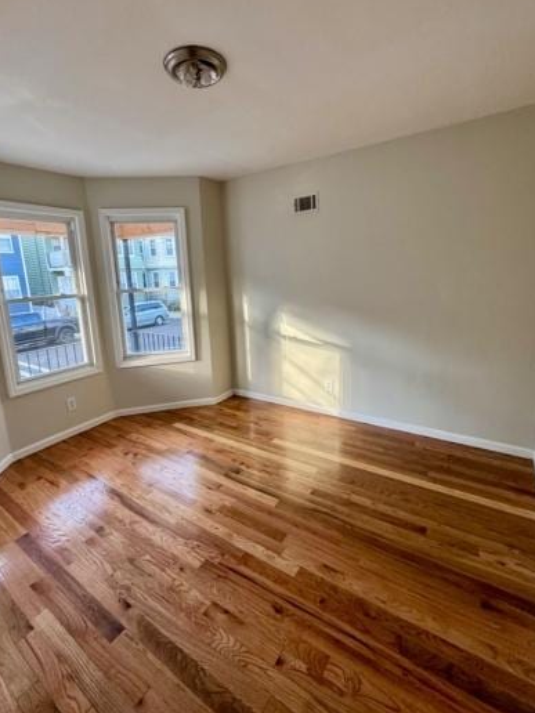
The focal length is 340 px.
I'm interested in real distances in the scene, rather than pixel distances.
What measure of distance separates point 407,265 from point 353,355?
918 mm

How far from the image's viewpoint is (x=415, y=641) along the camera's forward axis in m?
1.47

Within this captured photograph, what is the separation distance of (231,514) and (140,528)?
0.55 metres

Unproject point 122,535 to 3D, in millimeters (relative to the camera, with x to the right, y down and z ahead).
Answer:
(-849, 1029, 2019)

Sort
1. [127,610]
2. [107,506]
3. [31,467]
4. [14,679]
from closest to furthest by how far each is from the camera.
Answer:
[14,679] → [127,610] → [107,506] → [31,467]

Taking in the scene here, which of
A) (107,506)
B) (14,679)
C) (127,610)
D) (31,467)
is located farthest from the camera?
(31,467)

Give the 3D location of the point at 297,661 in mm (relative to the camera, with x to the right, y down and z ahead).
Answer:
(112, 1162, 1399)

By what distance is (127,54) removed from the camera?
4.43 feet

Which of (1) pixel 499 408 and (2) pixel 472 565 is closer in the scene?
(2) pixel 472 565

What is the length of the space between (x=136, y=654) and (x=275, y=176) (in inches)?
138

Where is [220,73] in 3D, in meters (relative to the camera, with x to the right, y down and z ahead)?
(-0.23, -1.36, 1.52)

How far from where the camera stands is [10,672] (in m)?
1.36

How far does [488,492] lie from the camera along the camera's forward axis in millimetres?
2316

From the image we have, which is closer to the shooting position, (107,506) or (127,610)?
(127,610)

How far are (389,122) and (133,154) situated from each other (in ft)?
6.25

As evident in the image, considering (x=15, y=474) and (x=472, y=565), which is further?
(x=15, y=474)

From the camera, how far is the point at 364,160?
9.02 ft

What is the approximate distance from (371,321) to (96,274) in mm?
2684

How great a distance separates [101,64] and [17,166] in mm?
1807

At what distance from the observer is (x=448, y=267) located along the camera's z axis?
2596 mm

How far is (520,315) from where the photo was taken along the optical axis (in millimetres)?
2429

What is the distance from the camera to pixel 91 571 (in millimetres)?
1790

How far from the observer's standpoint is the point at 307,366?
3.52 m
